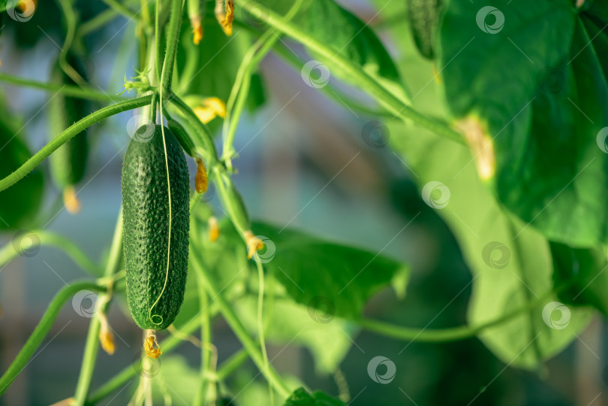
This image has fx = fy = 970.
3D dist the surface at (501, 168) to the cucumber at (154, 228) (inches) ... 7.4
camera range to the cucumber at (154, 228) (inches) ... 17.3
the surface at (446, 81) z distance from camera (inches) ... 20.0
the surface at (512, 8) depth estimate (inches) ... 20.8
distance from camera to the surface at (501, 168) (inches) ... 20.0
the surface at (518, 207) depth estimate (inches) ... 20.2
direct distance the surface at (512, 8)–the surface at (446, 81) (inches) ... 2.4
